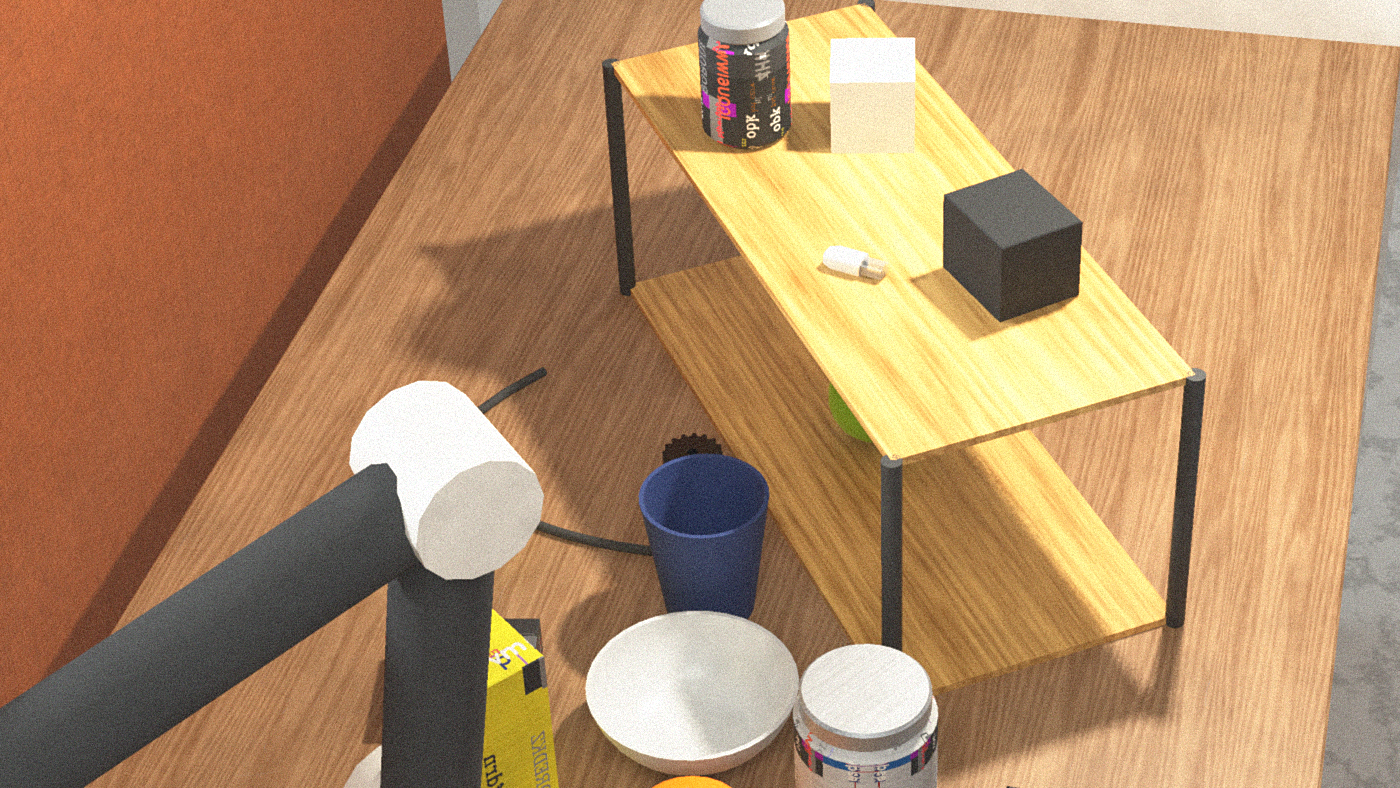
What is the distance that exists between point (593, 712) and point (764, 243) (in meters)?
0.334

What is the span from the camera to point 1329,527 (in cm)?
185.0

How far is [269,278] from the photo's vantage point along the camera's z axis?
7.400ft

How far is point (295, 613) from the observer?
1.361 meters

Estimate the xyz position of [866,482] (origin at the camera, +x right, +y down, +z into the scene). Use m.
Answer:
(0.117, 0.062, 1.900)

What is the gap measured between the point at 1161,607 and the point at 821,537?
0.236 metres

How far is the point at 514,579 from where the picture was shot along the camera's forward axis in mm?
1845

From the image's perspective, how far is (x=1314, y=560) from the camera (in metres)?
1.824

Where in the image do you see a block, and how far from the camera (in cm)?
[872,95], 183.9 cm

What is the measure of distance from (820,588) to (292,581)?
0.540 meters

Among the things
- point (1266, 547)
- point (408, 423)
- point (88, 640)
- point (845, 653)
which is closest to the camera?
point (408, 423)

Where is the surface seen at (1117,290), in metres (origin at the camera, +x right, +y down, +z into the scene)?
(0.266, -0.066, 1.729)

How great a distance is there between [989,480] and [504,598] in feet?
1.147

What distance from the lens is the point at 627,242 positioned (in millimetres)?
2069

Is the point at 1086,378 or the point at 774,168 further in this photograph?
the point at 774,168

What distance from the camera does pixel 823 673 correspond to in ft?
5.225

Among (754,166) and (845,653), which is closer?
(845,653)

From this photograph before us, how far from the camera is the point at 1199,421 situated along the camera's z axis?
167.3 cm
